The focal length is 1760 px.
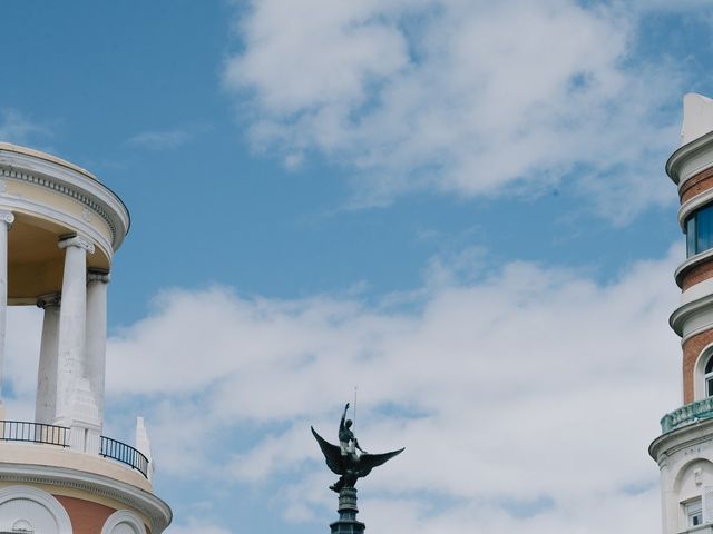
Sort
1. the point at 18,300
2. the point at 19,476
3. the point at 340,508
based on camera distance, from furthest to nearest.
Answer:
1. the point at 18,300
2. the point at 19,476
3. the point at 340,508

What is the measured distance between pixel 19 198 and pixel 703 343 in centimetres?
2598

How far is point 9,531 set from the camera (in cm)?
4975

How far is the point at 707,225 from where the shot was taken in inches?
2594

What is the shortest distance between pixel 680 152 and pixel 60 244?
82.6 feet

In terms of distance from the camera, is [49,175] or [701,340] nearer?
[49,175]

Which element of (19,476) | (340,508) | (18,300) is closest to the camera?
(340,508)

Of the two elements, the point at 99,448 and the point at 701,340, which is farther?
the point at 701,340

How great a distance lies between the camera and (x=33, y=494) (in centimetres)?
5019

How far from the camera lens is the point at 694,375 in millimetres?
64562

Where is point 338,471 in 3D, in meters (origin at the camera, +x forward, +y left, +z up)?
(40.31, 0.42, -4.68)

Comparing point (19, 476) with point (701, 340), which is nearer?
point (19, 476)

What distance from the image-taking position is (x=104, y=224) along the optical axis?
184 feet

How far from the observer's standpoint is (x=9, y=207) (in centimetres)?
5328

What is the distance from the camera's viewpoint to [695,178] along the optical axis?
2633 inches

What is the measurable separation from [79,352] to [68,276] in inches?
96.2

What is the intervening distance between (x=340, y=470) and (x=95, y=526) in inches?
518

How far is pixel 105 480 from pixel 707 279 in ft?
83.1

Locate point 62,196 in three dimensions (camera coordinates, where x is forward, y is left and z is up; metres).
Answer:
(54.34, 9.05, 2.18)

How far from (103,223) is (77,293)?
315 cm

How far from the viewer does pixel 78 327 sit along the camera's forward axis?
53.4m

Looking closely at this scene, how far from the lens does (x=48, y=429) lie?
2029 inches

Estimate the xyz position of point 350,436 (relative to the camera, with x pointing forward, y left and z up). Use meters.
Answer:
(40.31, 0.14, -3.89)
